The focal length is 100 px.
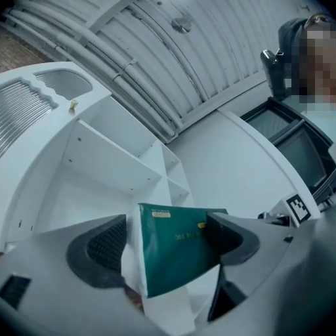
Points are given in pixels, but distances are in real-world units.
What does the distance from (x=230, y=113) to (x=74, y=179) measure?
5.991 ft

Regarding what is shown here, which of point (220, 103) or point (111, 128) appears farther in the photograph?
point (220, 103)

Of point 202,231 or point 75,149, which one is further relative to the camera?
point 75,149

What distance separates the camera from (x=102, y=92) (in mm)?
350

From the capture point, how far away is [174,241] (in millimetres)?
63

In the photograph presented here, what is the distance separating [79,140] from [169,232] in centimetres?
37.8

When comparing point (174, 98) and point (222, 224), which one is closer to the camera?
point (222, 224)

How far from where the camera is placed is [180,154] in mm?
1448

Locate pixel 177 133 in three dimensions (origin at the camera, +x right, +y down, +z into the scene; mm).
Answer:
(148, -535, 1480)

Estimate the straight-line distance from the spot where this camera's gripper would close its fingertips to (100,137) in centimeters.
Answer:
31.5

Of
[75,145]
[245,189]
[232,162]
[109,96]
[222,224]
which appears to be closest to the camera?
[222,224]

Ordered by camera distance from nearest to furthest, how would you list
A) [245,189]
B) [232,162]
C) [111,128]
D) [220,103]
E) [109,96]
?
[109,96] < [111,128] < [245,189] < [232,162] < [220,103]

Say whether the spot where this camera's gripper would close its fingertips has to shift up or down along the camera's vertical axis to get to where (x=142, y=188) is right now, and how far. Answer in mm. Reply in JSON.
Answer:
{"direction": "down", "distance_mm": 59}

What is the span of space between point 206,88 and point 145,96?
1.067 m

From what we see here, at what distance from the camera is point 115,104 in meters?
0.462

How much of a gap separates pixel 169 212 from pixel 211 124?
5.240ft

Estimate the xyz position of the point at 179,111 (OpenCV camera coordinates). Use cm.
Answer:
(20.5, -99.7, 161.0)

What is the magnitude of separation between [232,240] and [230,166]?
1060 millimetres

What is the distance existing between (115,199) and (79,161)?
249mm

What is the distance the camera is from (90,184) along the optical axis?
15.12 inches

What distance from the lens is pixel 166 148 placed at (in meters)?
0.773

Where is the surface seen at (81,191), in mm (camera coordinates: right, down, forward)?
(-370, 100, 337)

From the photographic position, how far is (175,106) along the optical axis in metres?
1.526

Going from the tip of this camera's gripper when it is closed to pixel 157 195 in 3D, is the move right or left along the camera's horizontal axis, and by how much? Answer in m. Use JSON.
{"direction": "left", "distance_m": 0.055}

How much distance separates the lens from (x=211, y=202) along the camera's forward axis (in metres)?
0.874

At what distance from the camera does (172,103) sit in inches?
57.91

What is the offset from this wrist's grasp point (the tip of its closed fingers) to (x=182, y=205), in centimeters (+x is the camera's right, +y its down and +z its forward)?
(9.7, 20.8, 54.6)
